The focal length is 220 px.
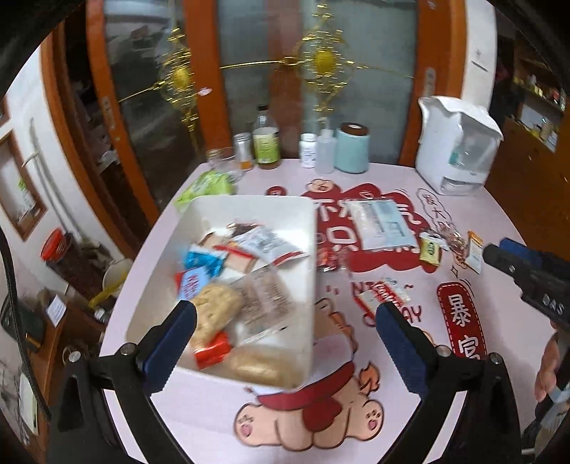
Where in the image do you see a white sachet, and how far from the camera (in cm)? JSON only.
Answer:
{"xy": [267, 243], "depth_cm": 35.6}

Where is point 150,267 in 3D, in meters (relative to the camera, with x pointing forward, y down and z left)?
(0.407, 0.053, 0.285)

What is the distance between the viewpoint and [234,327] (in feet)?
0.99

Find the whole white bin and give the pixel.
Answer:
(309,257)

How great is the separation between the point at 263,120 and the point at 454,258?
601 mm

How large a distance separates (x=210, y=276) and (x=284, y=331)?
0.15 metres

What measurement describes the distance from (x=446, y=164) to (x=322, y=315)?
1.745 ft

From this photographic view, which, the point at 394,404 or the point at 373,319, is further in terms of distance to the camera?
the point at 373,319

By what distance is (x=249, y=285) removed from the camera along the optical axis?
0.33 m

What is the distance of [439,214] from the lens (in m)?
0.48

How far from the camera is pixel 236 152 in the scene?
23.59 inches

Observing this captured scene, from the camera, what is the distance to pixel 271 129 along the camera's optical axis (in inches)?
22.21

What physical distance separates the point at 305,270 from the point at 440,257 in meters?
0.31

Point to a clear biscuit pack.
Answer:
(264,303)

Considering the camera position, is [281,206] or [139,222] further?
[139,222]

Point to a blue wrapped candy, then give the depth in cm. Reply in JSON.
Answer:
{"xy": [203, 262], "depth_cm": 38.1}

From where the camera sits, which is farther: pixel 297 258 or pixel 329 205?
pixel 329 205

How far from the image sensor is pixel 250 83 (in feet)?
1.73

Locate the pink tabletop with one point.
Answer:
(473, 200)

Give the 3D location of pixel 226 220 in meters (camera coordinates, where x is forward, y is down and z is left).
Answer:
(0.447, -0.045, 0.119)

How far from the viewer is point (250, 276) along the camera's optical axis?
342mm

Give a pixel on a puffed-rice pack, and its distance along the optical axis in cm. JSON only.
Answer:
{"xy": [214, 314], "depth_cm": 26.7}

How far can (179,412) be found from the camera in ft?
0.73
